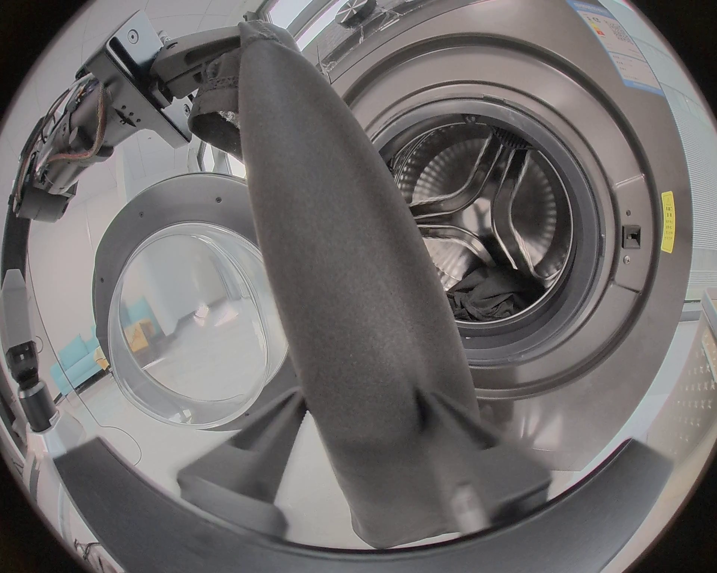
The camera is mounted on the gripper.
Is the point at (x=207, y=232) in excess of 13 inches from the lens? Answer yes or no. no
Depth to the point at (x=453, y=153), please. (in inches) 15.1
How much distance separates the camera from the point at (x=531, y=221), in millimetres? 319
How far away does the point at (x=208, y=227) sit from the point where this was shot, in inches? 9.0
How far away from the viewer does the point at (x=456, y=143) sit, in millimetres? 368
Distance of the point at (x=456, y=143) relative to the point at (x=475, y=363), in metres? 0.472
